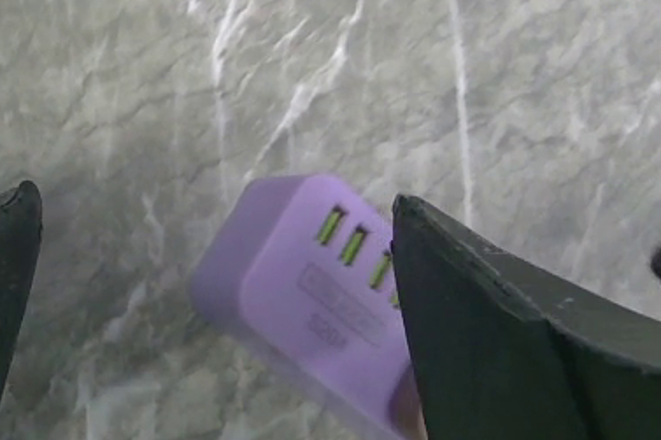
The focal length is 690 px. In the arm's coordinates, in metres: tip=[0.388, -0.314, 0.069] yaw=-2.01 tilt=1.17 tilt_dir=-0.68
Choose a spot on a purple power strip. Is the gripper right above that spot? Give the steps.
Purple power strip: at (291, 277)
Going straight down, the gripper lands at: (126, 223)
Offset right in the image ≈ 0.037 m
Offset up in the image ≈ -0.015 m
Image right, in the arm's axes = (cos(yaw), sin(yaw)) = (cos(-2.01), sin(-2.01)) = (-0.425, -0.905)
Image up, in the arm's axes = (-sin(yaw), cos(yaw)) = (0.905, -0.425)
Move = offset right * image right + offset up * image up = 0.037 * (-0.425, -0.905) + (-0.015) * (0.905, -0.425) = (-0.029, -0.027) m
Goal = tip + move = (0.388, -0.314) + (-0.029, -0.027) = (0.359, -0.341) m
Length of the move = sqrt((-0.029)^2 + (-0.027)^2) = 0.040 m
Lined up (within 0.02 m)? 0.040 >= 0.02, so no
